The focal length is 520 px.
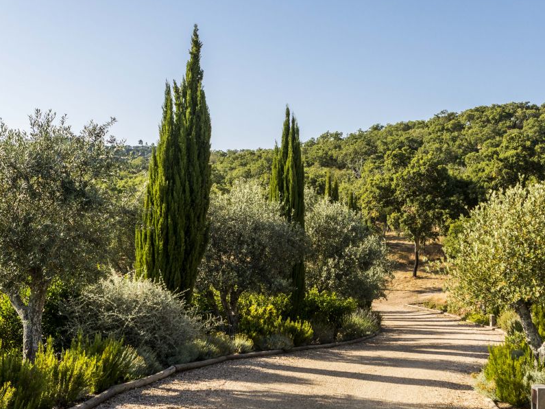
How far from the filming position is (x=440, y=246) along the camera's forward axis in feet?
175

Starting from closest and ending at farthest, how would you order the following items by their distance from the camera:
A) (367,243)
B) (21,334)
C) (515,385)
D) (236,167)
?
(515,385) → (21,334) → (367,243) → (236,167)

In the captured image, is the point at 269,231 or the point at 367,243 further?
the point at 367,243

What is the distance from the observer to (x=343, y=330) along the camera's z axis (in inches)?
780

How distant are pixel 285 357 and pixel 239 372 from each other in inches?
118

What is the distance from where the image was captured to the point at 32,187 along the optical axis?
1000 centimetres

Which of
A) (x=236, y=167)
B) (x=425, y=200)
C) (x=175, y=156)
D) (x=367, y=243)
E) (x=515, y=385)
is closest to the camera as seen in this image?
(x=515, y=385)

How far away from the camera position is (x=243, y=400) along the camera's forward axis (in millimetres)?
9025

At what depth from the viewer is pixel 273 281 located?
16059 mm

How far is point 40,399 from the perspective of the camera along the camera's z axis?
7.33 metres

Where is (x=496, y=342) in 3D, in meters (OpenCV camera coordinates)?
(8.73, 5.35, 19.10)

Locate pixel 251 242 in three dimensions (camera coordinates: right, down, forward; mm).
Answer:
(-630, 1195, 16087)

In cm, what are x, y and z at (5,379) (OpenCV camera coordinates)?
(-371, 247, 749)

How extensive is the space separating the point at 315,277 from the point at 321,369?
34.1 ft

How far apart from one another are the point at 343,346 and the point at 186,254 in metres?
6.54

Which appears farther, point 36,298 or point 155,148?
point 155,148

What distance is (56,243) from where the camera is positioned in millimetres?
9620

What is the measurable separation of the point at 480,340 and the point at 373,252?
639cm

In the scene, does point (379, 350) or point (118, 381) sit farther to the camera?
point (379, 350)

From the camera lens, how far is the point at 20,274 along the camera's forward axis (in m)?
9.66

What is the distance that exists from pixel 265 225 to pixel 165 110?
4674mm

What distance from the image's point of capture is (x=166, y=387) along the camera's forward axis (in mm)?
9791

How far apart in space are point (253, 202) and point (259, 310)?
12.1ft
